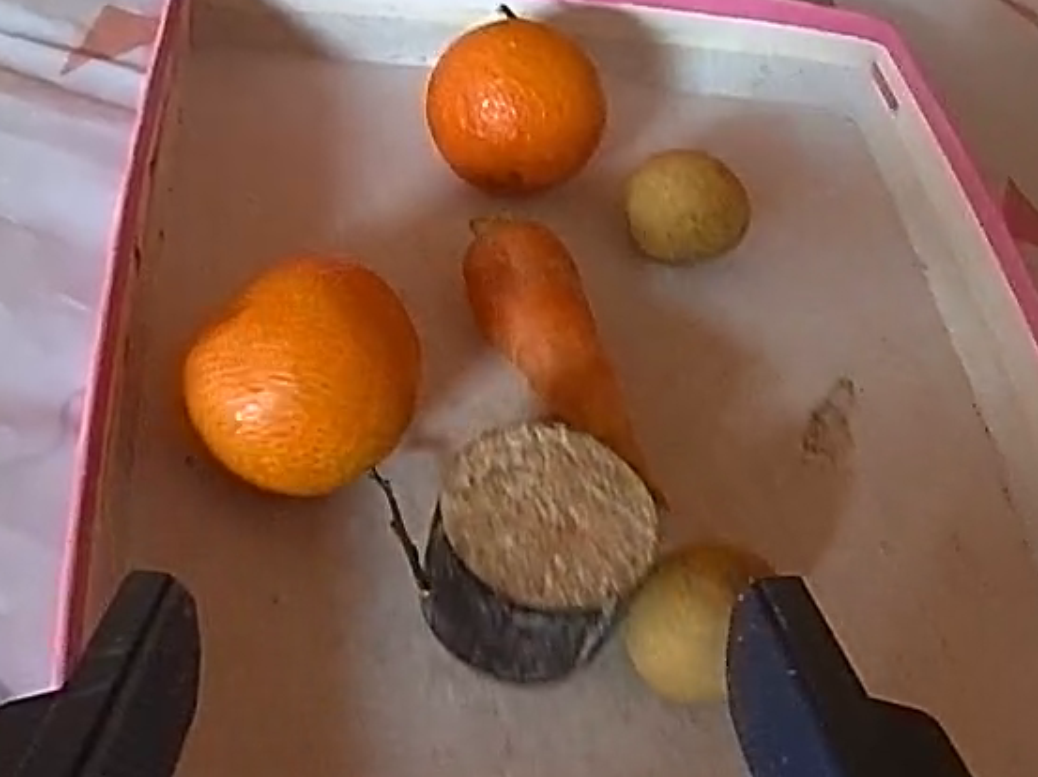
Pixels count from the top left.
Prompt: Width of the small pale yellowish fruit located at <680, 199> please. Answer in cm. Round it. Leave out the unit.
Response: 3

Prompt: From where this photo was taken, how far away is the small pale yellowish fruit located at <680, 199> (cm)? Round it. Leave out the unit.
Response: 24

